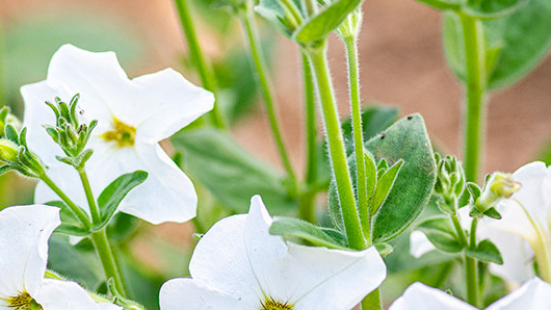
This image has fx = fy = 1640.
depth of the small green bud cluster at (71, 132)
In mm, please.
365 mm.
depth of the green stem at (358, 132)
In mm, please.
361 mm.
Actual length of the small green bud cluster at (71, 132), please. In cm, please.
1.6 cm.
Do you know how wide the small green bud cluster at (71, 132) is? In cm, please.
1.1 cm.
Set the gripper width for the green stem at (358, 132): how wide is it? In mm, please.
2 mm.
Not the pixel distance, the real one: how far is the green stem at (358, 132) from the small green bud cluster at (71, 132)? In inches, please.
2.5 in.
